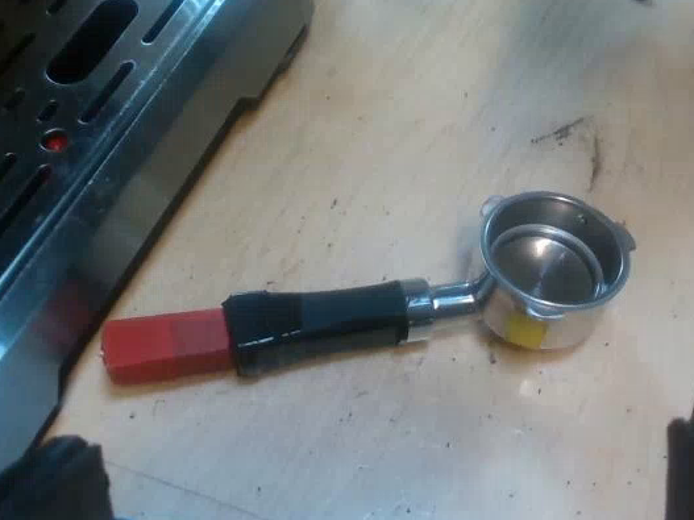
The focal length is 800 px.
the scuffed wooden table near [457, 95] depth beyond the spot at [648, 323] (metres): 0.073
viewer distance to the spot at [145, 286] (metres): 0.346
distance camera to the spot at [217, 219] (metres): 0.366
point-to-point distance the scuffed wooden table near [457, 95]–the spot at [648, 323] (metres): 0.150
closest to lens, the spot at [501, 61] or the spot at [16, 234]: spot at [16, 234]
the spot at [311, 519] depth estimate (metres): 0.292
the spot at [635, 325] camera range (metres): 0.337
